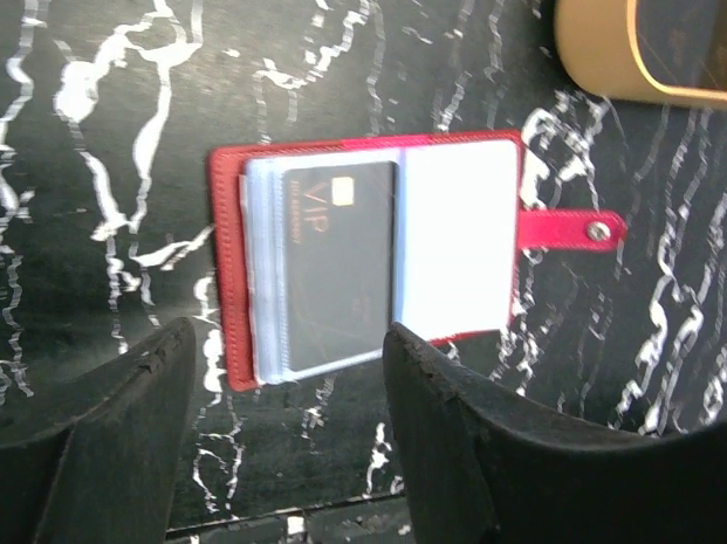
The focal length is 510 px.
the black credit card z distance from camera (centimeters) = 20.4
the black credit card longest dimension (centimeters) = 8.3
